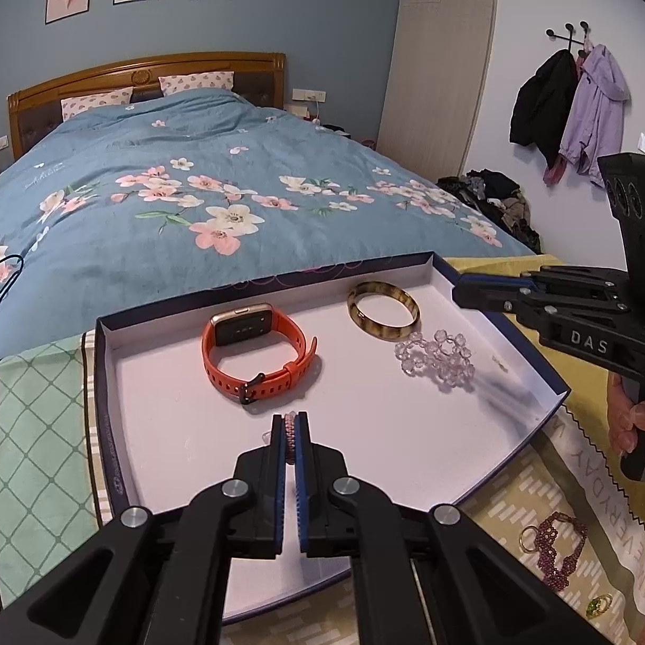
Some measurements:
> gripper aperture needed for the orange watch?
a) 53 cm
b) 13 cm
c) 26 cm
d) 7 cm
d
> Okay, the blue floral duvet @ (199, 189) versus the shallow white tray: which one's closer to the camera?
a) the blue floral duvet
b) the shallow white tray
b
